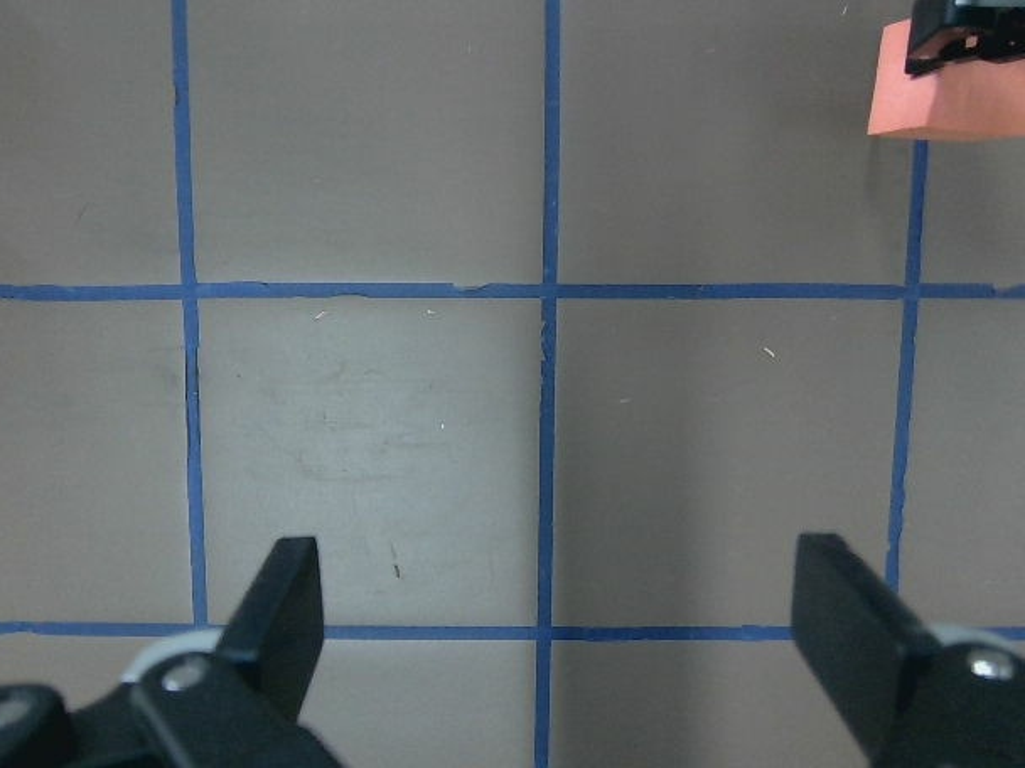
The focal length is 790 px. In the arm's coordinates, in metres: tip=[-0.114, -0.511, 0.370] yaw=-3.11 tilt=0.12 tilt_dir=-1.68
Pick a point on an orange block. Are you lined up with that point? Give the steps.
Orange block: pixel (966, 101)
Where the gripper would land: (520, 371)
Offset right in the picture ~ 0.234 m
Offset up in the picture ~ 0.149 m
Picture right, in the arm's axes = (cos(yaw), sin(yaw)) = (cos(-3.11), sin(-3.11)) = (-1.000, -0.032)
Picture up, in the arm's axes = (-sin(yaw), cos(yaw)) = (0.032, -1.000)
Move = offset right * picture right + offset up * picture up = 0.234 * (-1.000, -0.032) + 0.149 * (0.032, -1.000) = (-0.229, -0.156) m
Goal = tip + move = (-0.114, -0.511) + (-0.229, -0.156) = (-0.343, -0.667) m
Length of the move = sqrt((-0.229)**2 + (-0.156)**2) = 0.277 m
Lined up (within 0.02 m)? 0.277 >= 0.02, so no
